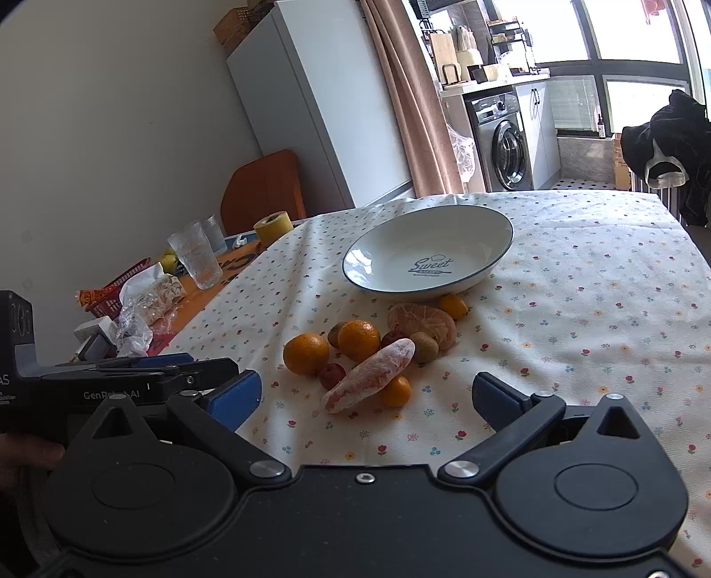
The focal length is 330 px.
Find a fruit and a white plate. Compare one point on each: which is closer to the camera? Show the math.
Fruit: pixel (307, 352), depth ≈ 29.5 cm
White plate: pixel (428, 254), depth ≈ 42.2 cm
Depths: 29.5 < 42.2
Answer: fruit
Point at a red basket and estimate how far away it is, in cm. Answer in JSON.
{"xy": [109, 306], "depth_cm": 63.2}
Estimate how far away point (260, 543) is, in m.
0.038
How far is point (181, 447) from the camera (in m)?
0.058
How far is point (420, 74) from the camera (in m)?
1.142
